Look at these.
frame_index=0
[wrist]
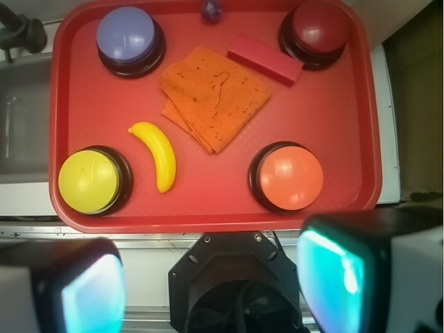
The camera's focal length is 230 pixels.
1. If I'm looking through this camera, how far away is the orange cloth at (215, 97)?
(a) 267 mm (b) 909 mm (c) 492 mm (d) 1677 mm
(a) 267 mm
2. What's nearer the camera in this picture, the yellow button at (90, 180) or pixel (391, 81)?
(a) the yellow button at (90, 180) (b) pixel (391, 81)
(a) the yellow button at (90, 180)
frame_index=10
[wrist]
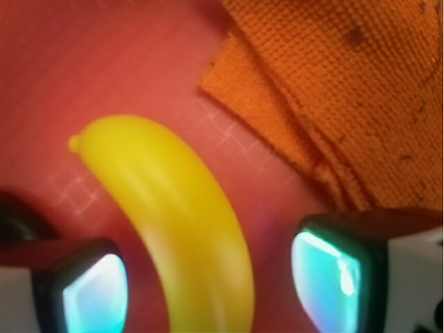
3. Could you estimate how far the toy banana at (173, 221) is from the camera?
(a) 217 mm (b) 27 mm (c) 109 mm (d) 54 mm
(d) 54 mm
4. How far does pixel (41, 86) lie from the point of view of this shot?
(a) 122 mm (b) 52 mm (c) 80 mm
(c) 80 mm
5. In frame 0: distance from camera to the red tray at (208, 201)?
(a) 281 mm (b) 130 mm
(a) 281 mm
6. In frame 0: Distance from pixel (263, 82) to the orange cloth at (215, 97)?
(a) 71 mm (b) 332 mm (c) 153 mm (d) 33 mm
(a) 71 mm
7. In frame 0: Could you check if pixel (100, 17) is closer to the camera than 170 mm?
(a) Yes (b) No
(b) No
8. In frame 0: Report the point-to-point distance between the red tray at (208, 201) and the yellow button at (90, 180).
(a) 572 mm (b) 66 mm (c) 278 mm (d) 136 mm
(d) 136 mm
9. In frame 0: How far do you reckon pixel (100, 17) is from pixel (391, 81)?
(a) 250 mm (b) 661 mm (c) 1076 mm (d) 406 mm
(d) 406 mm
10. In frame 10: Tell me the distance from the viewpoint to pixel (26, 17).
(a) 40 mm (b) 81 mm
(b) 81 mm
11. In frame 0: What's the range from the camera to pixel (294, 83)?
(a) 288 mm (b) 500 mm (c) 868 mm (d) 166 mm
(a) 288 mm
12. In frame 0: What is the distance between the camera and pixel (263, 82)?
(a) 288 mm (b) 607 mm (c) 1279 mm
(a) 288 mm
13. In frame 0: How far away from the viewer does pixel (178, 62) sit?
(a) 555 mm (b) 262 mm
(b) 262 mm
